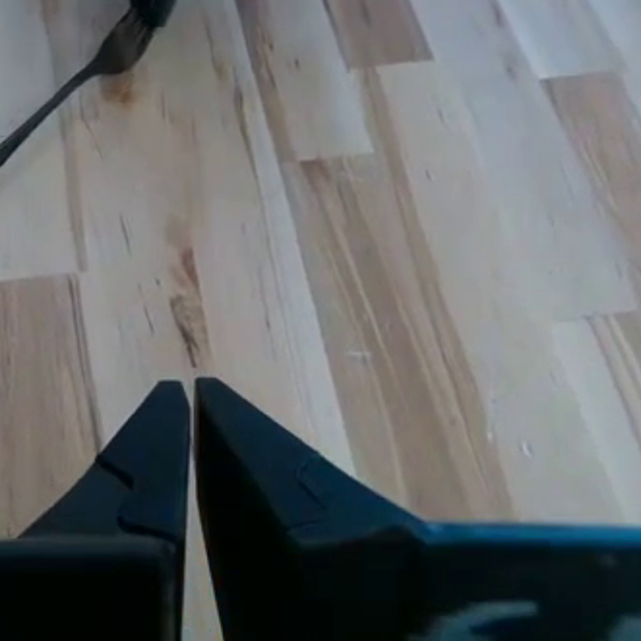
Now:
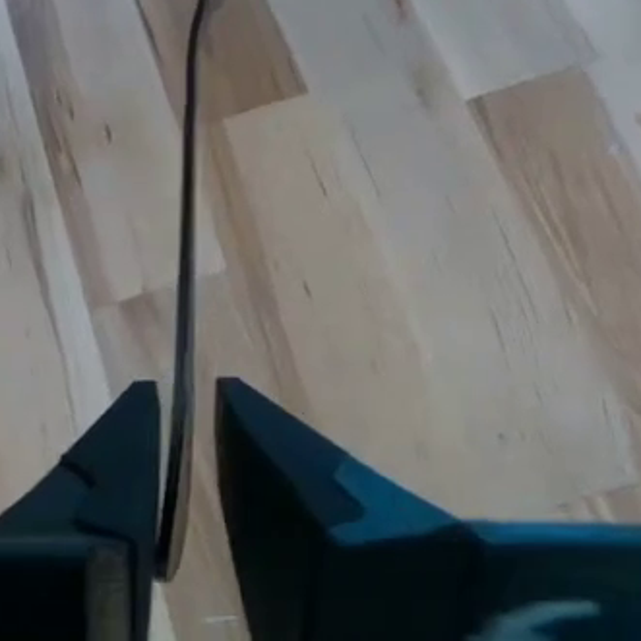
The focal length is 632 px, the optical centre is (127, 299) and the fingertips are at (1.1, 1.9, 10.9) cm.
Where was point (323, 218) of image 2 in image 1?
[443, 135]
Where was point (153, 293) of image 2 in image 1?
[326, 160]
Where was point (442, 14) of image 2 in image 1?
[525, 24]
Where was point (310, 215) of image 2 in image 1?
[432, 132]
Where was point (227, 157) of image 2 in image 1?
[379, 92]
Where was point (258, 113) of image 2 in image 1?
[400, 67]
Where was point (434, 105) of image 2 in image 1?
[518, 79]
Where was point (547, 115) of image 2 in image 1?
[592, 98]
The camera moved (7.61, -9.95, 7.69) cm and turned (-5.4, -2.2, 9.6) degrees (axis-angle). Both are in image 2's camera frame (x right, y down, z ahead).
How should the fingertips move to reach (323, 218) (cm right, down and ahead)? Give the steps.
Same point in image 1: (443, 135)
Lens distortion: small
With the camera's turn undone = (443, 135) rotated by (5.4, 2.2, -9.6) degrees = (446, 10)
Parallax in y = 10 − 218 = -208 px
Pixels from centre = 10 − 299 = -289 px
Depth = (focal length × move down − pixels from centre × move ahead) / parallax = (632 × (-9.95) − (-289) × 7.69) / (-208) = (-6288.4 − (-2222.41)) / (-208) = -4065.99 / (-208) = 19.5 cm
Right of the camera = (x − centre x) × depth / focal length = (323 − 127) × 19.5 / 632 = 6.0 cm
Down from the camera = (y − centre y) × depth / focal length = (218 − 299) × 19.5 / 632 = -2.5 cm
Offset = (right, down, depth) − fingertips = (6.0, -2.5, 19.5) − (1.1, 1.9, 10.9) = (4.9, -4.4, 8.6) cm
Would the fingertips close on that exact spot? no
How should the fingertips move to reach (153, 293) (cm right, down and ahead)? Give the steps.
Same point in image 1: (326, 160)
Lens distortion: small
With the camera's turn undone = (326, 160) rotated by (5.4, 2.2, -9.6) degrees = (327, 59)
Parallax in y = 59 − 293 = -234 px
Pixels from centre = 59 − 299 = -240 px
Depth = (focal length × move down − pixels from centre × move ahead) / parallax = (632 × (-9.95) − (-240) × 7.69) / (-234) = (-6288.4 − (-1845.6)) / (-234) = -4442.8 / (-234) = 19.0 cm
Right of the camera = (x − centre x) × depth / focal length = (153 − 127) × 19.0 / 632 = 0.8 cm
Down from the camera = (y − centre y) × depth / focal length = (293 − 299) × 19.0 / 632 = -0.2 cm
Offset = (right, down, depth) − fingertips = (0.8, -0.2, 19.0) − (1.1, 1.9, 10.9) = (-0.3, -2.1, 8.1) cm
Would the fingertips close on that exact spot? no
